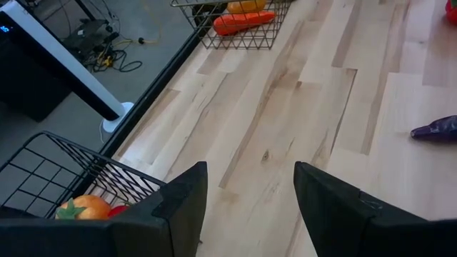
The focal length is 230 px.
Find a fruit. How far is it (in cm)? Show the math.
Location: (84, 208)
Edges: (60, 207), (110, 207)
Size in the image = 110 - 60 = 50 px
Real size ≈ 6.5 cm
Distance from the camera = focal length · real size / size in the image = 230 · 6.5 / 50 = 29.9 cm
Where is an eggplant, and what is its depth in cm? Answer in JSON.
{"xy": [440, 131], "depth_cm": 26.9}
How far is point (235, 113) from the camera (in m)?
0.405
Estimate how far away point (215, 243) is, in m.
0.293
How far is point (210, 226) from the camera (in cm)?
30.6
